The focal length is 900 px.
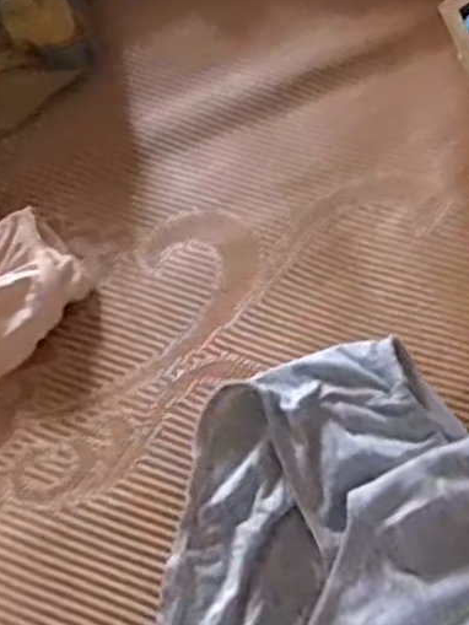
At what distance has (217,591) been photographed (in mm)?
549

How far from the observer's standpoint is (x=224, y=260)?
674 mm

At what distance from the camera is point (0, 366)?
0.64 m

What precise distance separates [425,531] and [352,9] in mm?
485

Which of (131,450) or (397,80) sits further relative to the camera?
(397,80)

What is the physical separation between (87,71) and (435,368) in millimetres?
411

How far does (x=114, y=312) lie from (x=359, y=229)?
18.9 centimetres

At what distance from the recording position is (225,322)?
645 millimetres

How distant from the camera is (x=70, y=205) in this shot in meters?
0.73

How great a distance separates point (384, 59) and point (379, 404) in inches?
13.24

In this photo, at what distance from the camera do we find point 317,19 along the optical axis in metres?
0.80

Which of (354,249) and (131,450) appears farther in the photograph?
(354,249)

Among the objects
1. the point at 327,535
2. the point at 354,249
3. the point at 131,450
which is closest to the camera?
the point at 327,535

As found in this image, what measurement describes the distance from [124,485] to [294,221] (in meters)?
0.23

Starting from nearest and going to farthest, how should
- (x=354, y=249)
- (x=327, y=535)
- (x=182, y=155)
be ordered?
1. (x=327, y=535)
2. (x=354, y=249)
3. (x=182, y=155)

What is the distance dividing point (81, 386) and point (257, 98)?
293 mm

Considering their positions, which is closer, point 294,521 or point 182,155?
point 294,521

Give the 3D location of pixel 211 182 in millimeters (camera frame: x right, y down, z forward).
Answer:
(-17, -105, 722)

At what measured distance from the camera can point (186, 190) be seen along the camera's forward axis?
72.0cm

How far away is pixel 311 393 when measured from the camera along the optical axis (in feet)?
1.92

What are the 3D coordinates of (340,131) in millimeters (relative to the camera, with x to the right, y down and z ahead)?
(87, -149, 730)

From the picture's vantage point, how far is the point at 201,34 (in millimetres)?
817

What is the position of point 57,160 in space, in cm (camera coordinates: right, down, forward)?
(-14.6, -12.8, 76.4)
